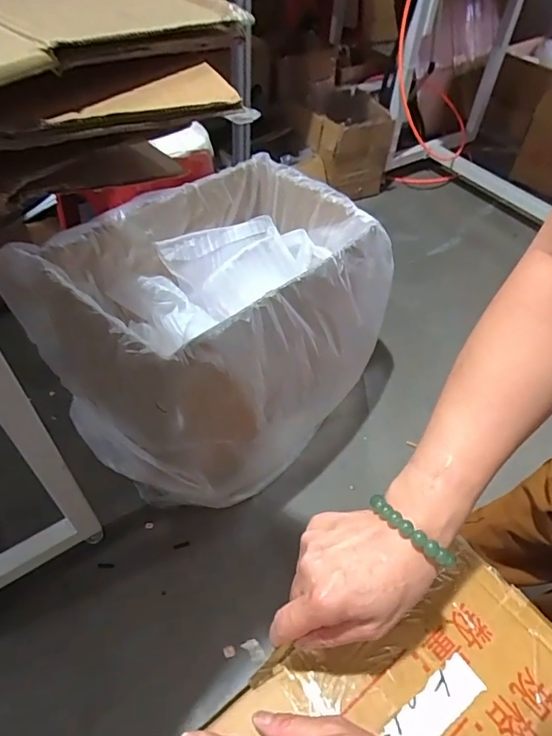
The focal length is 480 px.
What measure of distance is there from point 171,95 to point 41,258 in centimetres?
58.4

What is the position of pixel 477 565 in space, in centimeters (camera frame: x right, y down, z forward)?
(17.3, 16.9, 39.1)

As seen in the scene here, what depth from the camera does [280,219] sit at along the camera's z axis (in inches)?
41.29

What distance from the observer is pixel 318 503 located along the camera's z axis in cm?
100.6

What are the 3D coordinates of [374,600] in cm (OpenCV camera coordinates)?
(6.0, 14.2, 27.9)

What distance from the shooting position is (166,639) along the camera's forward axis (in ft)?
2.677

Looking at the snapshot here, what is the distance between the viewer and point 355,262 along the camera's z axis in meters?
0.910

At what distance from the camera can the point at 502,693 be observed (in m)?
0.327

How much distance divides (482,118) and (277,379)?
192.4 cm

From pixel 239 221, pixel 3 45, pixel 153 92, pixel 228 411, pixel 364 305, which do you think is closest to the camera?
pixel 3 45

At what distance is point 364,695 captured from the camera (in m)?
0.323

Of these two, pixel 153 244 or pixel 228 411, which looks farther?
pixel 153 244

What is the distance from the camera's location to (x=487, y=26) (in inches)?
88.74

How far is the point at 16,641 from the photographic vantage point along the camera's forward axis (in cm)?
78.9

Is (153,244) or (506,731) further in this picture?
(153,244)

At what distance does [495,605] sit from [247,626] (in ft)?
1.927

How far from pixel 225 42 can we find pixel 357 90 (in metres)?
1.828

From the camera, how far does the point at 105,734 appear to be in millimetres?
725

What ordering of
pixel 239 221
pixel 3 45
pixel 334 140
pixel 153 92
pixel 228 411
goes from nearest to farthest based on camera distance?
pixel 3 45 → pixel 153 92 → pixel 228 411 → pixel 239 221 → pixel 334 140

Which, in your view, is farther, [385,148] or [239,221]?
[385,148]

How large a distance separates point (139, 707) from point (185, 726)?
8.2 cm

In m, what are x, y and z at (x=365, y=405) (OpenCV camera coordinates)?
(0.220, 0.095, 1.160)

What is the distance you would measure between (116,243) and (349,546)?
0.751 metres
